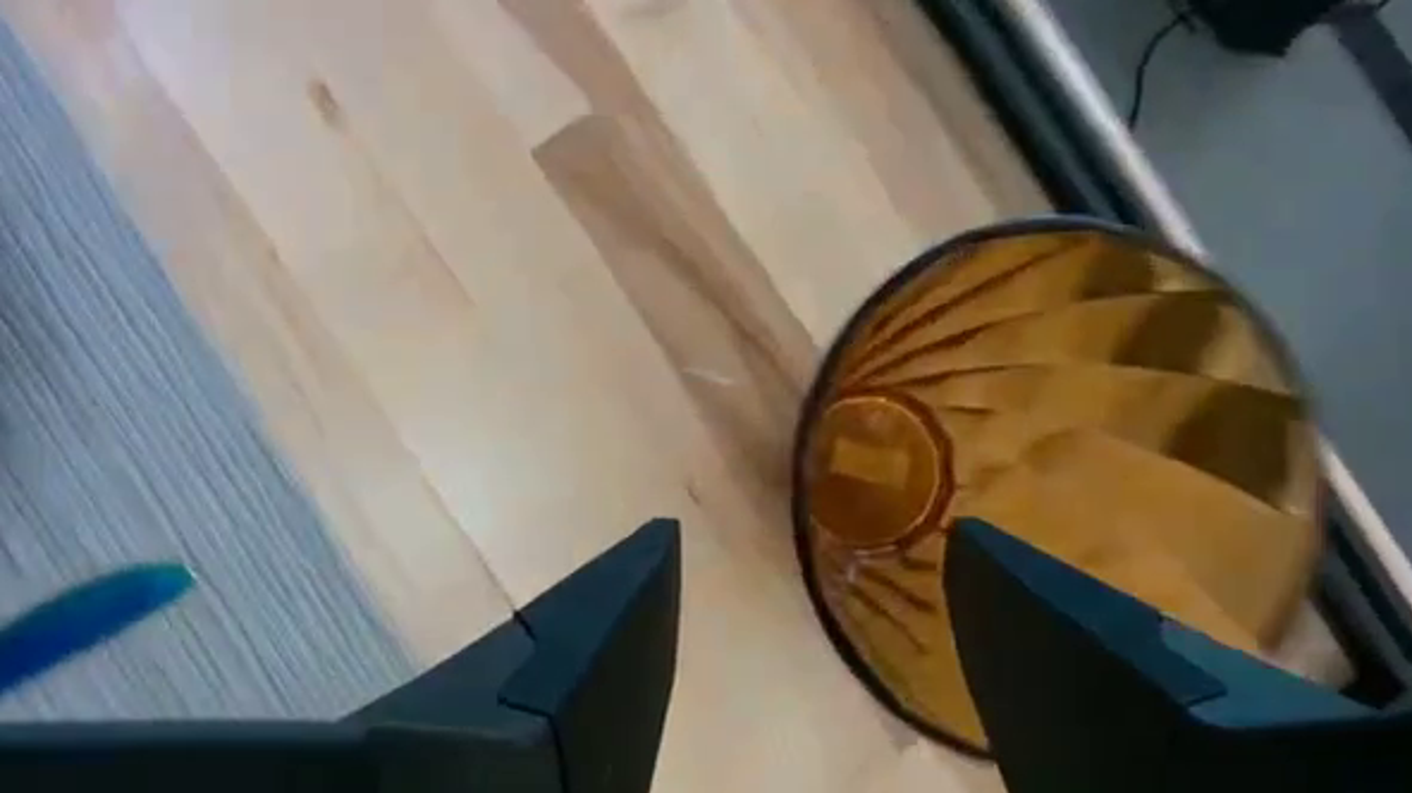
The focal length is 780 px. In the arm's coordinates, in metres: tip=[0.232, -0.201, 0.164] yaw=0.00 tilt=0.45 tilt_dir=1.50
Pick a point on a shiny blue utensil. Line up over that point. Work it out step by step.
Shiny blue utensil: at (60, 629)
Spot straight below the gripper: (776, 528)
Offset right in the picture ≈ -0.237 m
Offset up in the picture ≈ -0.034 m
Picture right, in the arm's axes = (cos(yaw), sin(yaw)) = (cos(0.00), sin(0.00)) = (1.000, 0.000)
Picture up, in the arm's axes = (-sin(yaw), cos(yaw)) = (0.000, 1.000)
Move = offset right * picture right + offset up * picture up = -0.237 * (1.000, 0.000) + (-0.034) * (0.000, 1.000) = (-0.237, -0.034) m
New position = tip + move = (0.232, -0.201) + (-0.237, -0.034) = (-0.005, -0.235) m
Distance to move = sqrt((-0.237)^2 + (-0.034)^2) = 0.239 m
Lined up to begin with (within 0.02 m)? 0.239 >= 0.02, so no
